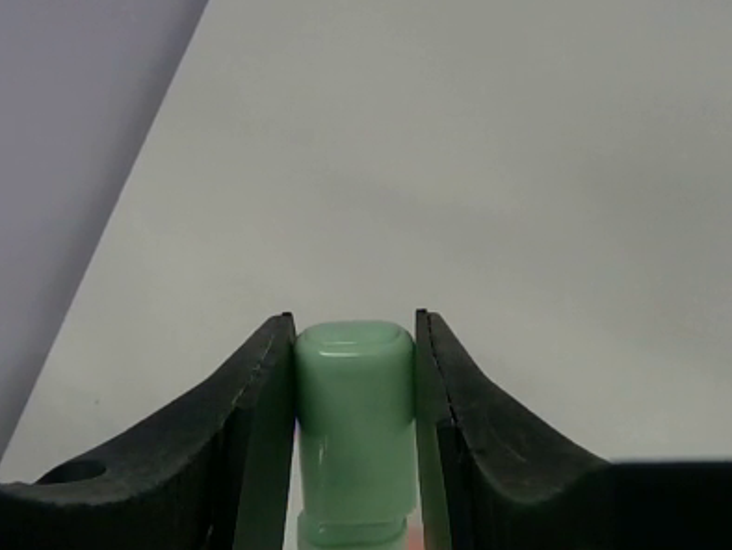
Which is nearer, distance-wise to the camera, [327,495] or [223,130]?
[327,495]

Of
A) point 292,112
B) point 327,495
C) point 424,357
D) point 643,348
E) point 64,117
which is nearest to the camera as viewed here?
point 424,357

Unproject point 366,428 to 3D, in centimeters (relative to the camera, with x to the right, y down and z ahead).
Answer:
(0.0, 3.0, 14.7)

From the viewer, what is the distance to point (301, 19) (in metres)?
0.538

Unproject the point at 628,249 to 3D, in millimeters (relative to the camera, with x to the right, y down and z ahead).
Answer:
(118, -11, 326)

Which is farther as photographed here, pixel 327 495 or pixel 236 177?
pixel 236 177

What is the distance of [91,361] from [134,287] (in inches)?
2.76

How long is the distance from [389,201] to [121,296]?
26.7cm

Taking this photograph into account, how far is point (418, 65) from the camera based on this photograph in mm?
445

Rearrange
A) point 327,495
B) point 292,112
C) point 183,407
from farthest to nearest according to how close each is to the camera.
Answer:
point 292,112 > point 327,495 > point 183,407

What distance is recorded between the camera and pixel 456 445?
8.4cm

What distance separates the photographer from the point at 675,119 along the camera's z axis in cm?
32.8

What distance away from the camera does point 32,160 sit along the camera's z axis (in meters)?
0.601

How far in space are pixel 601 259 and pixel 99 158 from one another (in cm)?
46.4

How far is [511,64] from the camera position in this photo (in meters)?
0.399

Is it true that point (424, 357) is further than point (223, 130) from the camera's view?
No

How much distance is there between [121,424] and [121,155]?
24.4 centimetres

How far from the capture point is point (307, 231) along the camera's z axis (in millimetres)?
467

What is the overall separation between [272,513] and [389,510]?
0.055 m

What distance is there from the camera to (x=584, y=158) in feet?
1.159

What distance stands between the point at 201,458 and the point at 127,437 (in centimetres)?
1.4

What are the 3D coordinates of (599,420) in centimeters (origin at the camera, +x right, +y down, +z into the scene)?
(10.0, 6.2, 31.4)

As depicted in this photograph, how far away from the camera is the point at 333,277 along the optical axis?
0.440 meters
